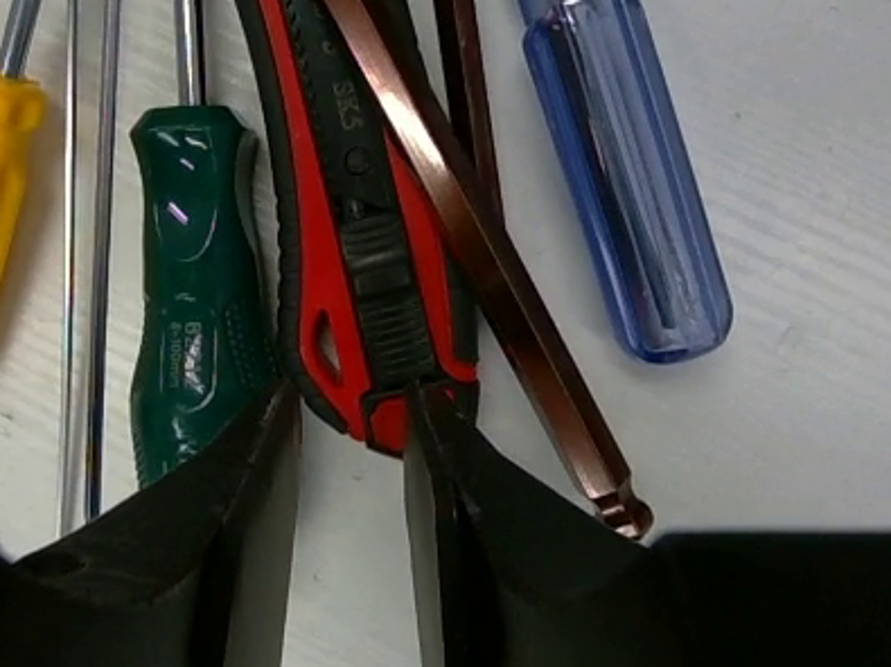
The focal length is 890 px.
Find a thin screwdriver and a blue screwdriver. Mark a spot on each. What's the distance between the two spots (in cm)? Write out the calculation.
Thin screwdriver: at (208, 361), depth ≈ 17.0 cm
Blue screwdriver: at (589, 46), depth ≈ 16.0 cm
Difference in the image plane ≈ 9.1 cm
Depth difference = 17.0 − 16.0 = 1.0 cm
Straight-line distance = √(difference in the image plane² + depth difference²) = √(9.1² + 1.0²) = 9.2 cm
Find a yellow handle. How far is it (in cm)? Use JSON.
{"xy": [3, 111], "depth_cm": 17.0}
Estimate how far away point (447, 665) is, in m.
0.089
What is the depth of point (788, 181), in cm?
17.7
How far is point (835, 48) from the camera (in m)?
0.173
